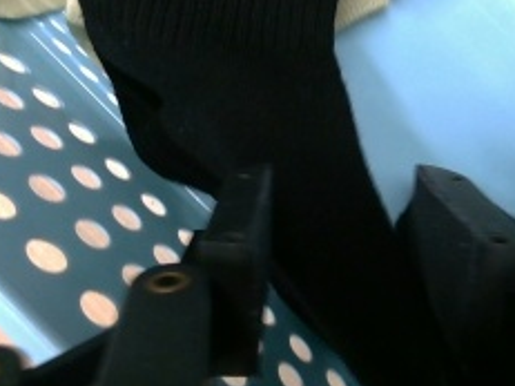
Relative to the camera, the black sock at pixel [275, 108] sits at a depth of 120 mm.
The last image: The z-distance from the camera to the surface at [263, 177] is 97 mm.
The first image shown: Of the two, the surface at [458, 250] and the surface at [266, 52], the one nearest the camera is the surface at [458, 250].
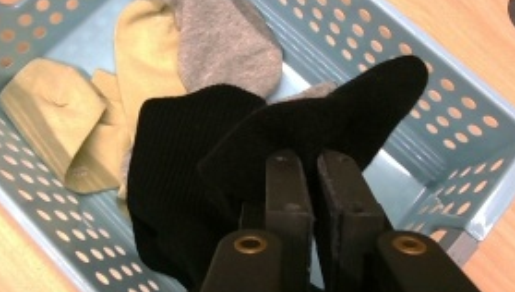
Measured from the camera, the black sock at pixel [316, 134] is 127 mm away.
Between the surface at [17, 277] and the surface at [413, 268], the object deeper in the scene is the surface at [17, 277].
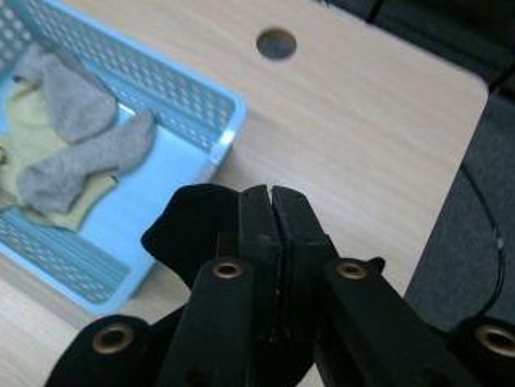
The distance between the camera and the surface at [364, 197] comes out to 378 mm.
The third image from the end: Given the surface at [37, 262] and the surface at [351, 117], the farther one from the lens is the surface at [351, 117].
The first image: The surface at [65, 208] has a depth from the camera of 118 mm.
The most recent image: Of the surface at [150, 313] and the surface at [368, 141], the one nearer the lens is the surface at [150, 313].
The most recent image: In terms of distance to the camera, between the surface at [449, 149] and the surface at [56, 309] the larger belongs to the surface at [449, 149].
